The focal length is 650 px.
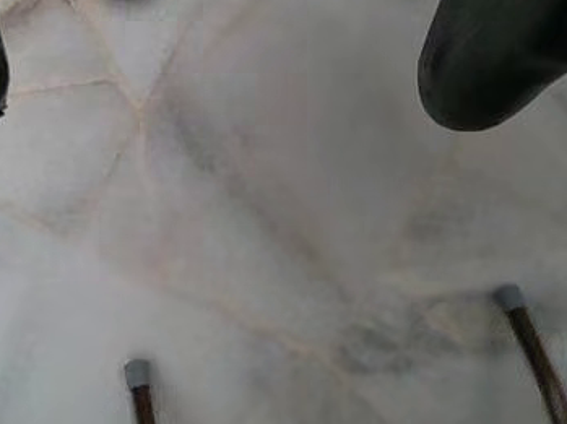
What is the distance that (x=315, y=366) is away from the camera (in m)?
0.748

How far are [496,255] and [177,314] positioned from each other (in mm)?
366

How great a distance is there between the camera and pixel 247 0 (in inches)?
25.20

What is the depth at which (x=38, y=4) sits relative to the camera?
0.602m

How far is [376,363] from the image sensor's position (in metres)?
0.764

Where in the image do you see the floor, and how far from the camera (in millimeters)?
(173, 298), 701 millimeters

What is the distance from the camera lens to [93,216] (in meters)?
0.657

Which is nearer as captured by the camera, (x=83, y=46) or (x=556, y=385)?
(x=83, y=46)

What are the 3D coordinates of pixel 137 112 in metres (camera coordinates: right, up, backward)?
(-0.149, 0.101, -0.644)

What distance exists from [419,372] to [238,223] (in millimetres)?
278

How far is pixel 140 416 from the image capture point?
0.685 metres

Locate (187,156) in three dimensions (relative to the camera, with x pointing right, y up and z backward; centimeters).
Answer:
(-10.1, 5.8, -67.1)

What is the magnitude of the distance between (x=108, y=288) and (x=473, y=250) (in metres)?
0.410

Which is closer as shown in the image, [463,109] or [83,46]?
[463,109]

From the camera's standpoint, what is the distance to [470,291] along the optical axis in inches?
30.41

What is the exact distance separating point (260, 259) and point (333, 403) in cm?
19.1

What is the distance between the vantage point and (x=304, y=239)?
721 millimetres

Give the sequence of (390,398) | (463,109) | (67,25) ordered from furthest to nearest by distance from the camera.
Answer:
(390,398)
(67,25)
(463,109)
